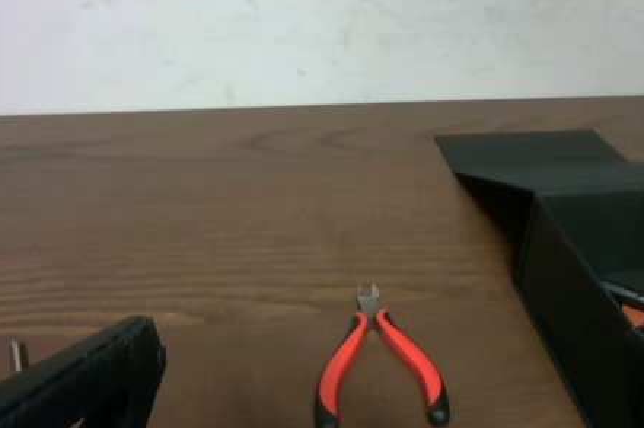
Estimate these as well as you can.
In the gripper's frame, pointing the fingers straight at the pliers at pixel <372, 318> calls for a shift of 0.6 inches to the left and 5.9 inches down.
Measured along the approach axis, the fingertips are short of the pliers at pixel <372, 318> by 6.8 inches.
